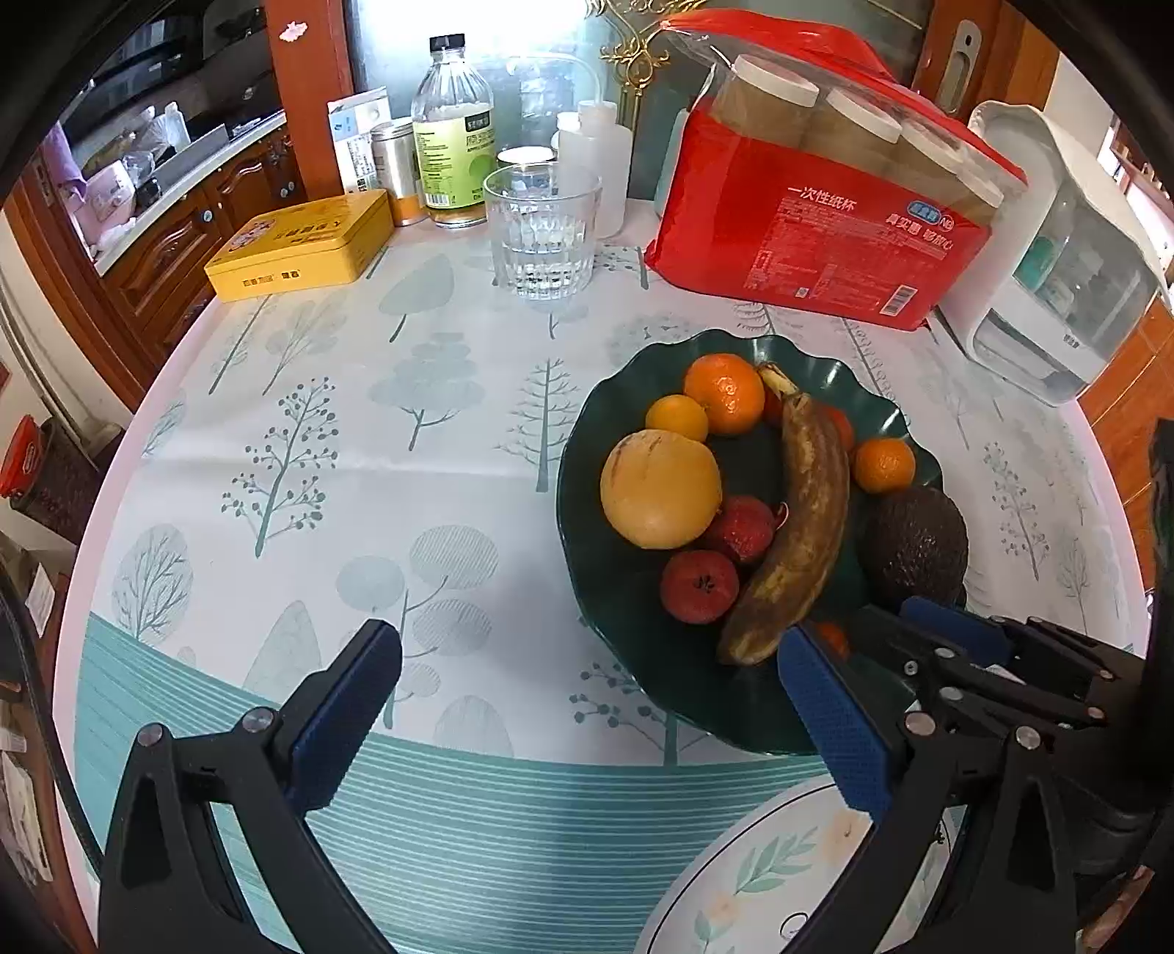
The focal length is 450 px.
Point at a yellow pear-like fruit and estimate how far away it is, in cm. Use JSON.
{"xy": [658, 481], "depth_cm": 18.2}
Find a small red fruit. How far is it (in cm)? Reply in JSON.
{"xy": [698, 581], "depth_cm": 18.4}
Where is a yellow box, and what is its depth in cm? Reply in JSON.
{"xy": [320, 243], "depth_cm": 28.3}
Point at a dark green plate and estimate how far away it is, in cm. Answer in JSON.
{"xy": [743, 707], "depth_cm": 17.0}
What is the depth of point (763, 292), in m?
0.32
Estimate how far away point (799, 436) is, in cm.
20.8
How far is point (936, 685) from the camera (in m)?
0.10
